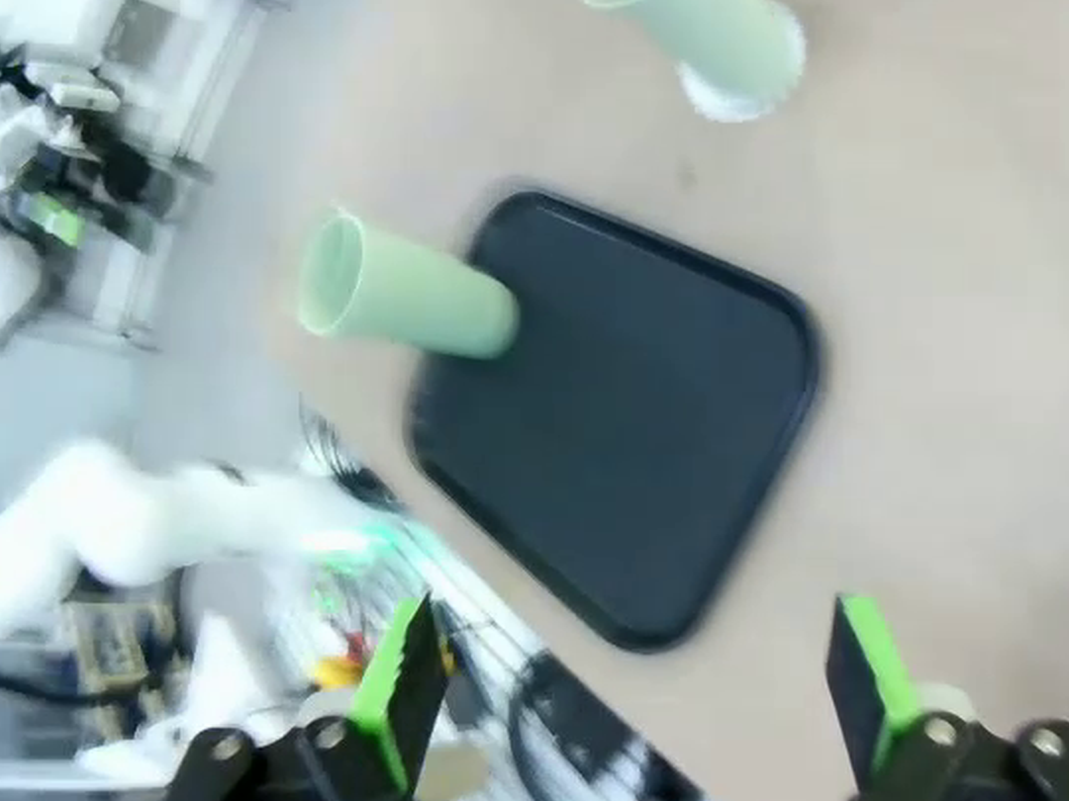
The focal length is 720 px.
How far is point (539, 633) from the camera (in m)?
0.531
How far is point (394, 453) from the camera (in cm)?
65.7
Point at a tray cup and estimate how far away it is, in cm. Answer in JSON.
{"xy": [396, 293], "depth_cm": 47.3}
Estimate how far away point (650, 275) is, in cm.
50.3
